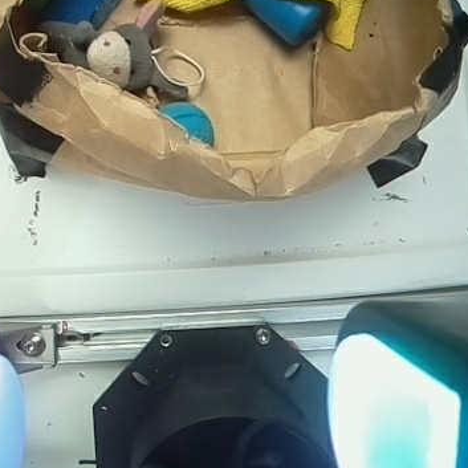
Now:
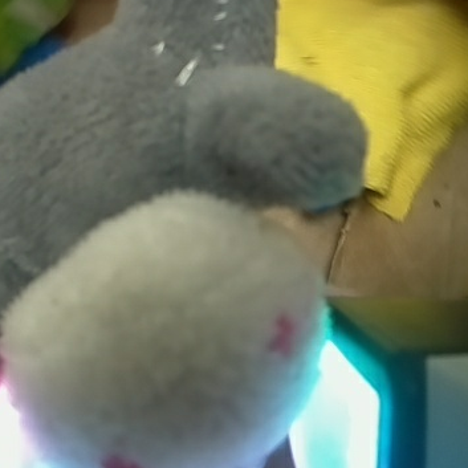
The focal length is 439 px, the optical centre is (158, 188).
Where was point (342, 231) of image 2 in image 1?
[314, 54]
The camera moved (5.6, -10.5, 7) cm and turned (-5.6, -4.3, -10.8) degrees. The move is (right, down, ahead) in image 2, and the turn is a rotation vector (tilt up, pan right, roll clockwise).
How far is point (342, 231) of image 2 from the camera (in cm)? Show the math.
Same point in image 1: (314, 54)
Lens distortion: small
Corrected for the turn = (314, 54) rotated by (5.6, 4.3, 10.8) degrees = (386, 38)
Disparity in y = 38 - 231 = -193 px
Pixels from centre = 38 - 188 = -150 px
Depth = (focal length × move down - pixels from centre × move ahead) / disparity = (439 × (-10.5) - (-150) × 7) / (-193) = (-4609.5 - (-1050)) / (-193) = -3559.5 / (-193) = 18.4 cm
